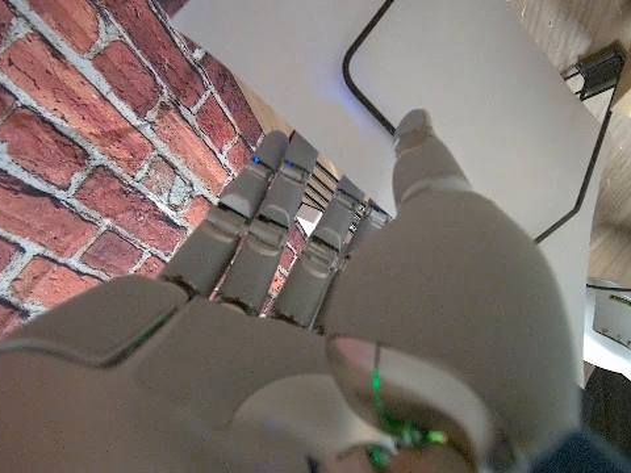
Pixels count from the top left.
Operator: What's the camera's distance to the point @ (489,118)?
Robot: 19.2 centimeters
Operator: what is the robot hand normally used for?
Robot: gripping and handling things
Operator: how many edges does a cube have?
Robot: a cube has 12 edges.
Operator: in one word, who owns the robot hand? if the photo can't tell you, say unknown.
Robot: unknown
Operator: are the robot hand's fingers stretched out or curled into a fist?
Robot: stretched out
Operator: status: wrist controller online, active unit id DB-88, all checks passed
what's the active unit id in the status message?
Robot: the active unit id is DB-88.
